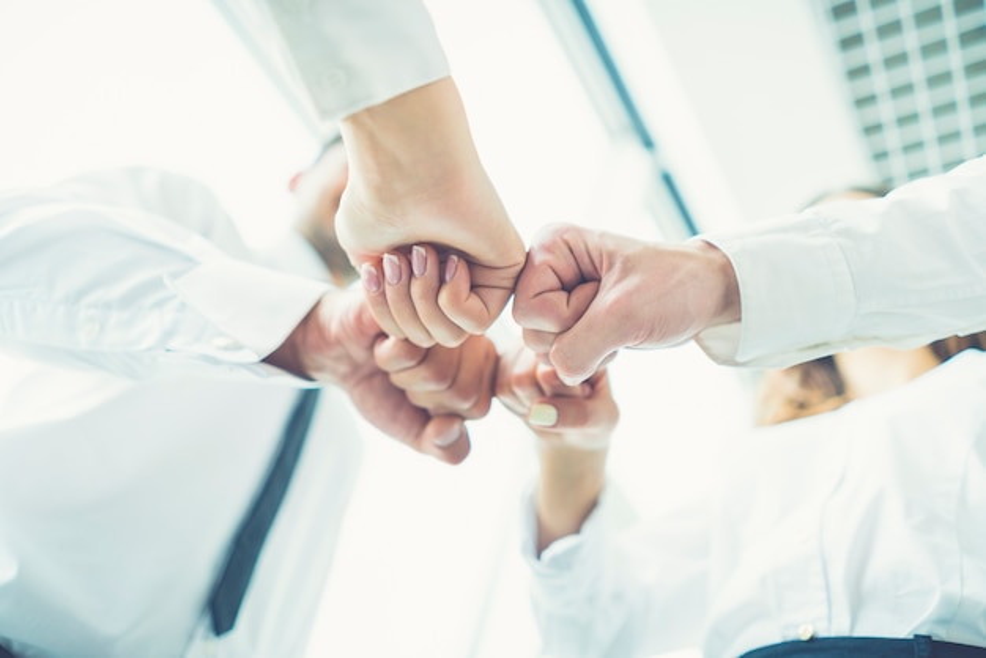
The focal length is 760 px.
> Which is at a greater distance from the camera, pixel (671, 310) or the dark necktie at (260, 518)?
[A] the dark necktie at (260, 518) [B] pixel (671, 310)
[A]
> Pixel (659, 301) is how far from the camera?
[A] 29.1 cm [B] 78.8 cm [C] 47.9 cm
[C]
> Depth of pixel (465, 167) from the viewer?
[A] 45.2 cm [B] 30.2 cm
[A]
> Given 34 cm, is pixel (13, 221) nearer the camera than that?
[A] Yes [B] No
[B]
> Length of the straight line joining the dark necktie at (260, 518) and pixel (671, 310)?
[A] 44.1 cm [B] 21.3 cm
[A]
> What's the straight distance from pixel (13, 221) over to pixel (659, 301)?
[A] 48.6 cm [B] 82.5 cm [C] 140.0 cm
[A]
